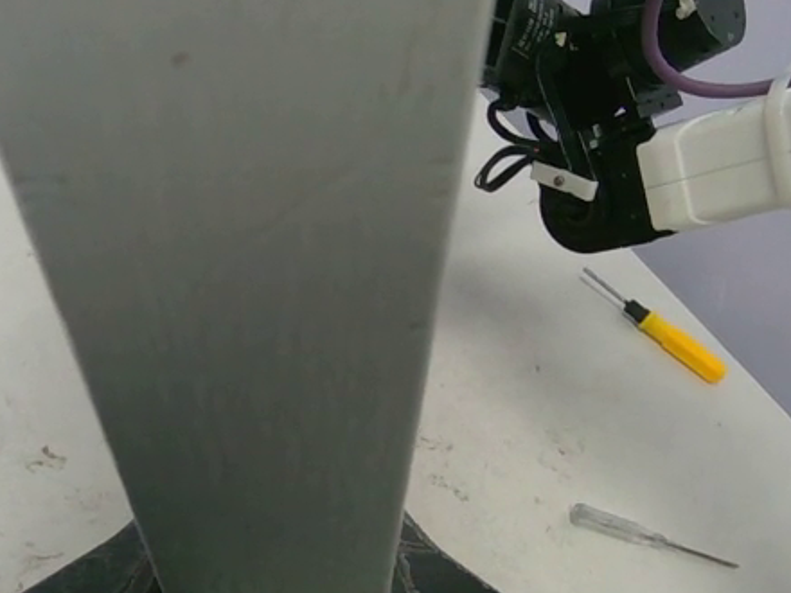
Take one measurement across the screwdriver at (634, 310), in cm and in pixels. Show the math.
Physical size ≈ 14.9 cm
Edges: (583, 270), (722, 378)
Size in pixels = √((722 - 583)² + (378 - 270)²) = 176 px
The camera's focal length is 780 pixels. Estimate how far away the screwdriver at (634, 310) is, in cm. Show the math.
Distance from the camera = focal length × physical size / size in pixels = 780 × 14.9 / 176 = 66.0 cm
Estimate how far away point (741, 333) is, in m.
0.744
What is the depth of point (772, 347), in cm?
72.7
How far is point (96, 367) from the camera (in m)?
0.065
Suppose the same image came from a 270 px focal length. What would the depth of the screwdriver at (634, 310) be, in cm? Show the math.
Distance from the camera = focal length × physical size / size in pixels = 270 × 14.9 / 176 = 22.9 cm
